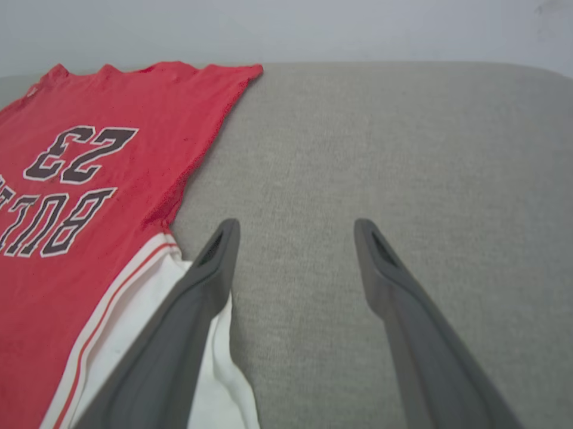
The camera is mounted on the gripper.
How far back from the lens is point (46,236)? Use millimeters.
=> 234 mm
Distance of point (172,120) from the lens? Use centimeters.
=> 31.3 cm
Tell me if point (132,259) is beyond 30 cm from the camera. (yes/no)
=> No
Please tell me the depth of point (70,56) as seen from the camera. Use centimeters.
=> 64.6 cm
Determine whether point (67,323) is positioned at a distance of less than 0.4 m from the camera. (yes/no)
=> Yes
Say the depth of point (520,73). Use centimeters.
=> 34.1 cm
